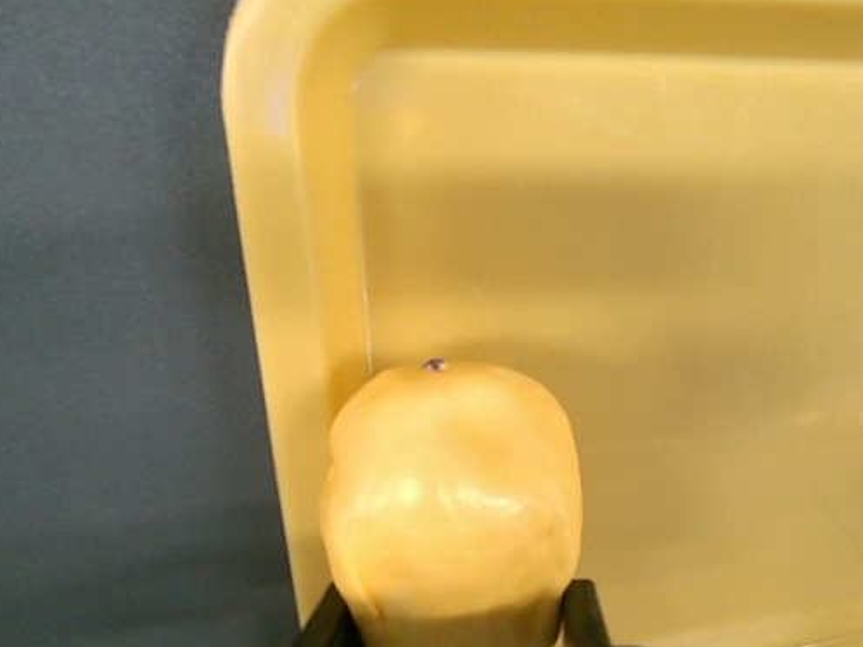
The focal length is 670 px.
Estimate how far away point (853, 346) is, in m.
0.224
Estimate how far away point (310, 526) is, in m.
0.170
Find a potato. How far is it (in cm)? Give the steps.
Position in the image: (452, 530)
Edges: (326, 544), (581, 544)
Size in the image = 581 - 326 = 255 px
Real size ≈ 5.4 cm
Distance from the camera = focal length · real size / size in the image = 670 · 5.4 / 255 = 14.2 cm
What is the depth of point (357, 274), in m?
0.170
